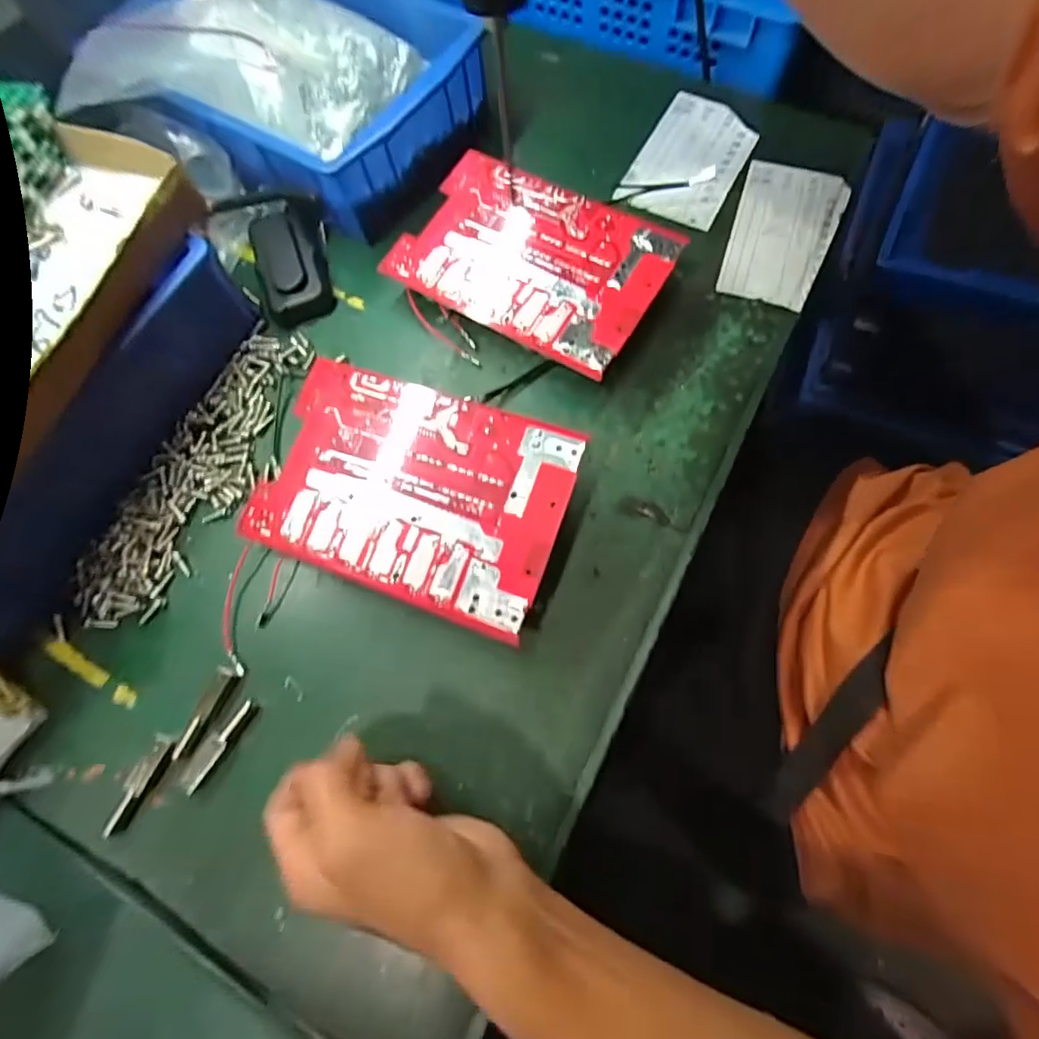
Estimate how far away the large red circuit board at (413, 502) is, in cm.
35.9
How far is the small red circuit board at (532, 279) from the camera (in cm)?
43.3
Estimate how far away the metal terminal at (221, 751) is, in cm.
32.5
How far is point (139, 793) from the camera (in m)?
0.312
